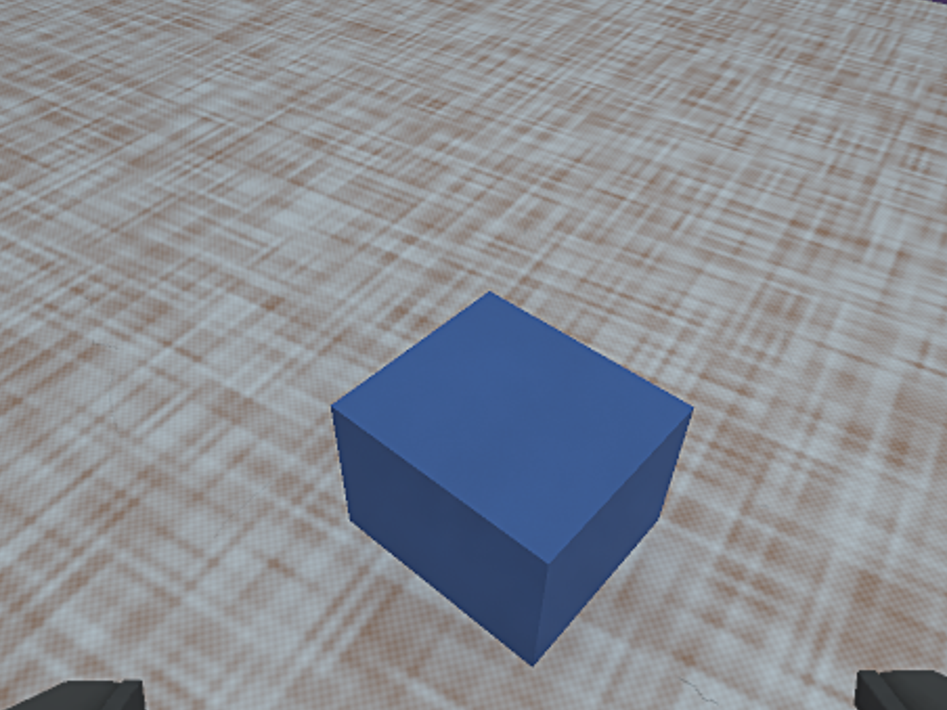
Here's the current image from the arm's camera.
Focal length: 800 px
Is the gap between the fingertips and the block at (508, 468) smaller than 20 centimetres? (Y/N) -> Y
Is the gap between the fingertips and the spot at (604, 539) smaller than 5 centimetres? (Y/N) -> N
